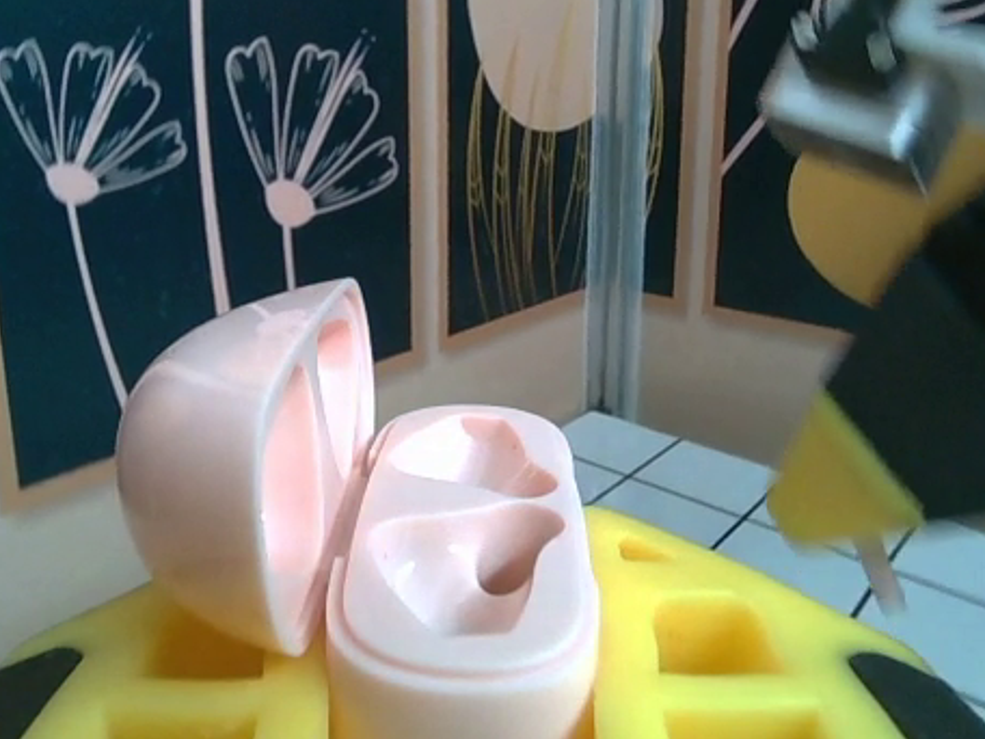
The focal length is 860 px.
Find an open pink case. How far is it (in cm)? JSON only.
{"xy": [461, 567], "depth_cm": 7.3}
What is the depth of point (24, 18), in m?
0.433
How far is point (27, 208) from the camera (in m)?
0.447
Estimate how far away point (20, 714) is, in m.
0.060
